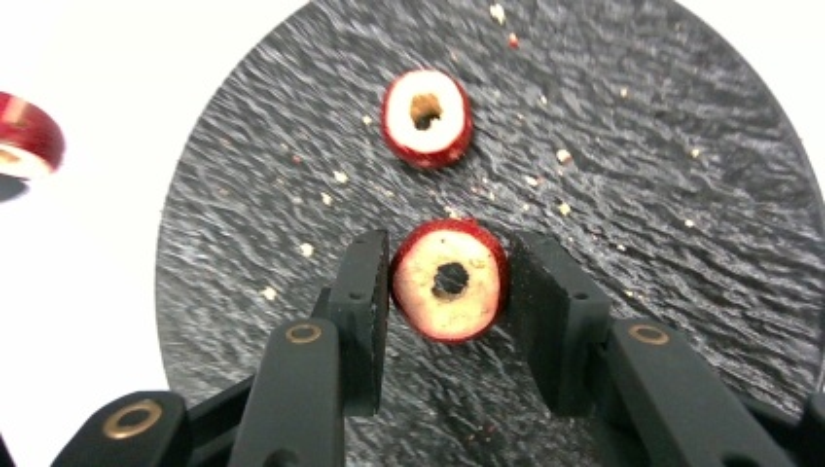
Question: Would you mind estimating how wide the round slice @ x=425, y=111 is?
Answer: 27mm

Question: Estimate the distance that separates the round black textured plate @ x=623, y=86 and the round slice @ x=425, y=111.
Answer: 61mm

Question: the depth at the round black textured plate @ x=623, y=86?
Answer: 128mm

